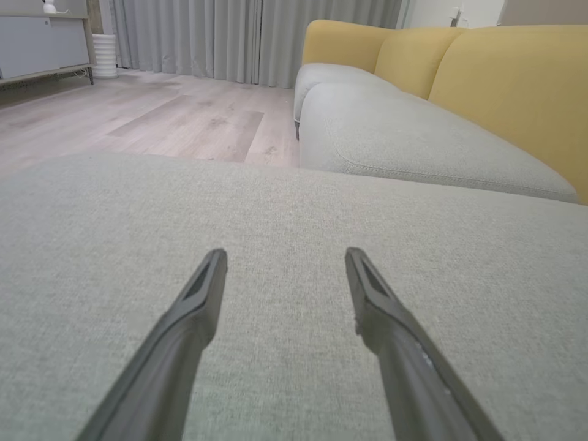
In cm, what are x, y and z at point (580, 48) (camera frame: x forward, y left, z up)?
(74.5, -71.9, 43.3)

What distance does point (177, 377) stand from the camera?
0.06m

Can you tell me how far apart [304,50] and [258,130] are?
1.13 m

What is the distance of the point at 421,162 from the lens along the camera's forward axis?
60.1 cm

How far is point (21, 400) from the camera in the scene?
13.0 cm

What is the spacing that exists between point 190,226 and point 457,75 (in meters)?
1.42

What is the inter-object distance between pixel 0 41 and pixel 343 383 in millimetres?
2345

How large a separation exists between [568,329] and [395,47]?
2307 mm

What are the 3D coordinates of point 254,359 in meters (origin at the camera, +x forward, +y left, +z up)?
(0.161, 0.022, -0.077)

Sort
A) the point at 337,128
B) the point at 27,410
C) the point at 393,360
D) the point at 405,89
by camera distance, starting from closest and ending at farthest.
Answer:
the point at 393,360 < the point at 27,410 < the point at 337,128 < the point at 405,89

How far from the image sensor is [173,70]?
10.760 ft

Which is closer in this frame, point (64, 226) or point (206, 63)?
point (64, 226)

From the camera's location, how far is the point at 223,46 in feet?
10.35

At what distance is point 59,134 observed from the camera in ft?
4.56

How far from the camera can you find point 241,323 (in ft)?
0.59

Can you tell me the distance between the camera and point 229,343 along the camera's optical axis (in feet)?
0.55

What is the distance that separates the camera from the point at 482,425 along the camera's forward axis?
0.05 metres

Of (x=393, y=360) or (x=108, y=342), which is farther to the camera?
(x=108, y=342)

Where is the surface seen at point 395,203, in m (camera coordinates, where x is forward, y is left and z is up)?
(0.337, -0.113, 0.019)

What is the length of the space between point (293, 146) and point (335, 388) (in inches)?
62.24

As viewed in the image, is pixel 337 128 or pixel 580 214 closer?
pixel 580 214

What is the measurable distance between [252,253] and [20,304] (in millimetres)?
153

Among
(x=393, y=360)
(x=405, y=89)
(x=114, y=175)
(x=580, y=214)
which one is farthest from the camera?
(x=405, y=89)
